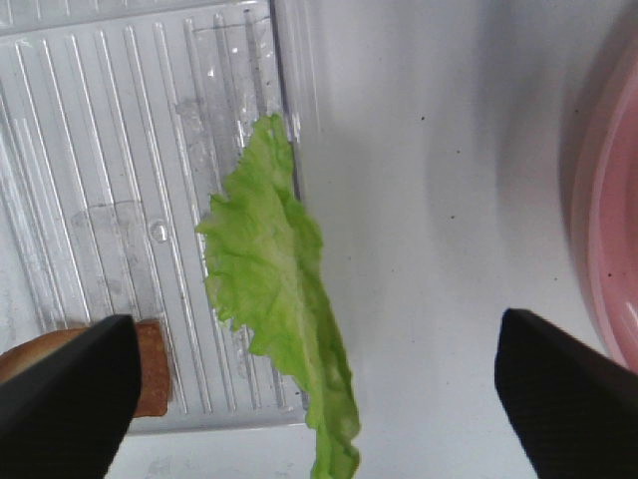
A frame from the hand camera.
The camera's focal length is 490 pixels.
[request] Which of the lettuce located at (264, 286) or the bread slice located at (25, 354) would a right-to-left scan of the image pass over second?
[reply] the bread slice
[request] If the lettuce located at (264, 286) is nudged a bit to the right in the camera view, does the horizontal gap between it and the bread slice located at (25, 354) shrink?
[reply] no
